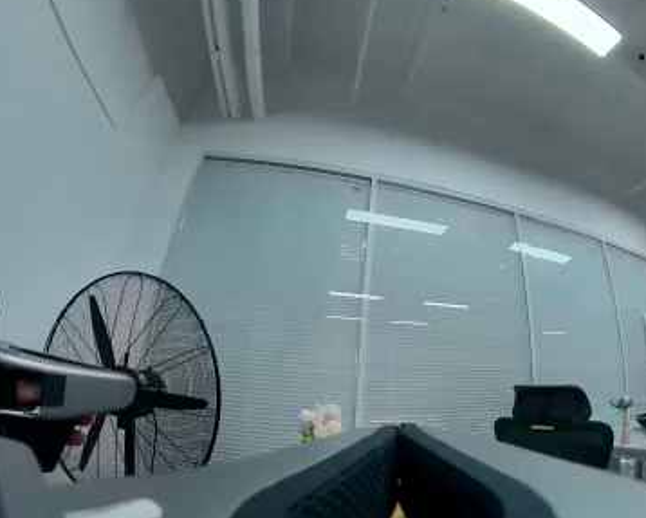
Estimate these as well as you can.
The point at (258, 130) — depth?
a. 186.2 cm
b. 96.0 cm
a. 186.2 cm
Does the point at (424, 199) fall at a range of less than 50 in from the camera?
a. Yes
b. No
b. No
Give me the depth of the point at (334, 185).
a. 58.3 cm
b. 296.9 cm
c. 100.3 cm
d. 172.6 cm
d. 172.6 cm
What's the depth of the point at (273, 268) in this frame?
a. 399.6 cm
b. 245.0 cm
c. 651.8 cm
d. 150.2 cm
d. 150.2 cm
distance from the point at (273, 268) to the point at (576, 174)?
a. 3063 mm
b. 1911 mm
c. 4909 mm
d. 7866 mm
a. 3063 mm
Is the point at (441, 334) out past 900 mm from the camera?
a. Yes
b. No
a. Yes
